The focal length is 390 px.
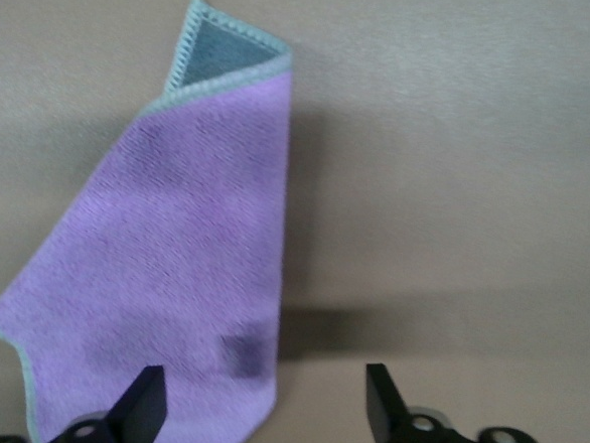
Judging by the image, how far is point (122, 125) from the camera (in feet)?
0.56

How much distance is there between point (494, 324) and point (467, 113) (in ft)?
0.32

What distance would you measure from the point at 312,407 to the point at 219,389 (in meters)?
0.05

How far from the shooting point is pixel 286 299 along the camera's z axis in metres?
0.18

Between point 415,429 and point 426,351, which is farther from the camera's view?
point 426,351

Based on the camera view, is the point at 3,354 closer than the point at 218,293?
No

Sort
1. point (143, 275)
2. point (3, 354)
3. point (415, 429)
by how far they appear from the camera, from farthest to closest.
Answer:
1. point (3, 354)
2. point (143, 275)
3. point (415, 429)

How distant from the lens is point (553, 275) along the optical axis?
16.9cm

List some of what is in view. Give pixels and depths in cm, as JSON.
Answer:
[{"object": "towel", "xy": [159, 280], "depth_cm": 17.8}]

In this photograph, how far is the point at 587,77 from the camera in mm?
148

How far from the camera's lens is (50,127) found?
0.17 meters

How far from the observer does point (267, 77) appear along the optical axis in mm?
152

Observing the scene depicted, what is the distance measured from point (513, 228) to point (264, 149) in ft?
0.36

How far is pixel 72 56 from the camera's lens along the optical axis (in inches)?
6.46

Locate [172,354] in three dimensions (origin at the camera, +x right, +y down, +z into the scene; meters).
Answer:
(-0.059, 0.065, 0.187)

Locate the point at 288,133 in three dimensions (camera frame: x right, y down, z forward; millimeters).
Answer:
(-3, -37, 165)

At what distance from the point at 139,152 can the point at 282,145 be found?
2.34 inches

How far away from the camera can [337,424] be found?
200mm
